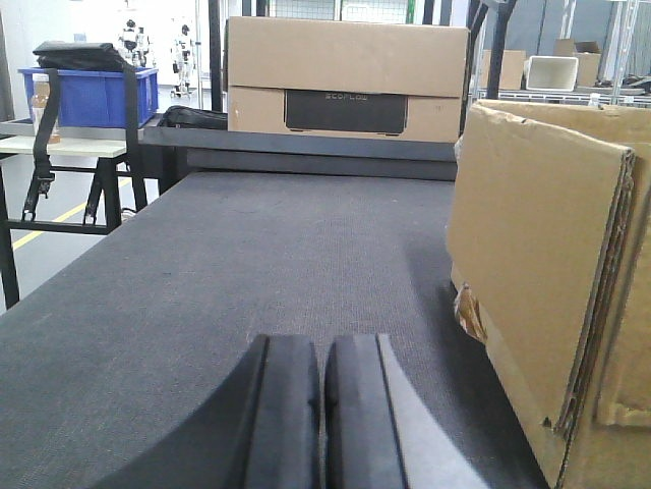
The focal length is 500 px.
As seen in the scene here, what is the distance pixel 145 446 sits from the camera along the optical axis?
0.311 meters

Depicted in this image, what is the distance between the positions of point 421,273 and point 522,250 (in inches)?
10.35

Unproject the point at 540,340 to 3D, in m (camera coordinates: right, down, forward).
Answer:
(0.131, 0.068, 0.293)

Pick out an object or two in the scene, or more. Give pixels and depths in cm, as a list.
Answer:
- belt [255, 256]: 62.7 cm
- blue bin [86, 97]: 165.6 cm
- carton [539, 276]: 30.2 cm

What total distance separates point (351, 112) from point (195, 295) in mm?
659

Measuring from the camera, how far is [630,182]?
22.7 cm

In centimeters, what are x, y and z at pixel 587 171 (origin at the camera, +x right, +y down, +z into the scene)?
(13.7, -2.6, 25.4)

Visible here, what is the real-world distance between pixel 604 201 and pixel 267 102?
0.886m

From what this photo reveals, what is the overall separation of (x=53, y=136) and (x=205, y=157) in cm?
77.7

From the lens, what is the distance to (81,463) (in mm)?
298

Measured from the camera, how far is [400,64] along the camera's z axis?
1.038 m

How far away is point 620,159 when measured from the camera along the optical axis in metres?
0.224

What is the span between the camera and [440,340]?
44.5 centimetres

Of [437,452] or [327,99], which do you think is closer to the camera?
[437,452]

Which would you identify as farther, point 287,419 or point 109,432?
point 109,432

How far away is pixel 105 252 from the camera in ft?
2.058

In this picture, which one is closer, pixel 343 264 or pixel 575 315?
pixel 575 315

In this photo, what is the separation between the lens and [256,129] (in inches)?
42.02
